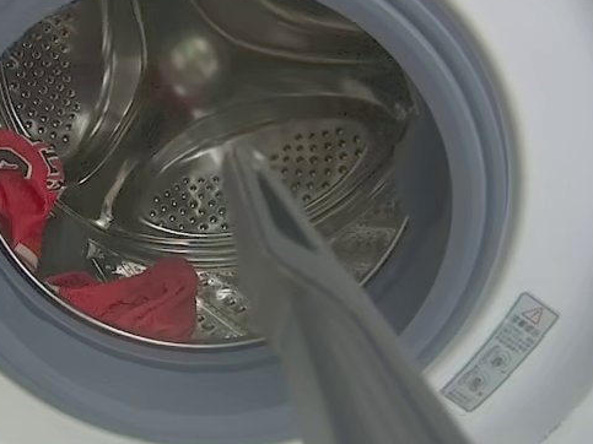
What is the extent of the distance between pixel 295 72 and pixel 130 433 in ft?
1.428

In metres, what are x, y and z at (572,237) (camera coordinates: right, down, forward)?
(0.142, 0.006, 0.379)

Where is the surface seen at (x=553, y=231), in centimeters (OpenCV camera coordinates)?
(13.2, 0.3, 37.8)

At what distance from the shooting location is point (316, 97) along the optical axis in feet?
2.387

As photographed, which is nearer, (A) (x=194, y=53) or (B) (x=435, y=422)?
(B) (x=435, y=422)

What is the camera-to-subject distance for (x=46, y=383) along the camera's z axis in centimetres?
40.1

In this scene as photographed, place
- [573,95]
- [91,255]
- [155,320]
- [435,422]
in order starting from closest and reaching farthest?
1. [435,422]
2. [573,95]
3. [155,320]
4. [91,255]

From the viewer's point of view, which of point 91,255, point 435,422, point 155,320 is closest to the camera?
point 435,422

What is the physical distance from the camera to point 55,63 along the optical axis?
673mm

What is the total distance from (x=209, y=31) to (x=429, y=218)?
14.55 inches

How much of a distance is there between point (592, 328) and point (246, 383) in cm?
20.9

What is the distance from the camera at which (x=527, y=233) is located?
0.378 meters

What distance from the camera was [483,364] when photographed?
1.376 feet

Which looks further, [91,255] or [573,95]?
[91,255]

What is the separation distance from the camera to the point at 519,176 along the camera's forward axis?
36.1 centimetres

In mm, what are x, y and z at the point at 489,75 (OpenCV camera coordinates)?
(93, -74, 332)

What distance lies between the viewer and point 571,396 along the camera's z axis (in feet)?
1.360

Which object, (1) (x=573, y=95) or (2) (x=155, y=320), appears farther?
(2) (x=155, y=320)

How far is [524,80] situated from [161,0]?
43.0 cm

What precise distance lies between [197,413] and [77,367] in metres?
0.087

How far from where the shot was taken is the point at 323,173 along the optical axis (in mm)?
785

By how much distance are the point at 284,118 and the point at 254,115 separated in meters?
0.034

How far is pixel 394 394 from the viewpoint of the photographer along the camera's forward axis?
0.233 ft
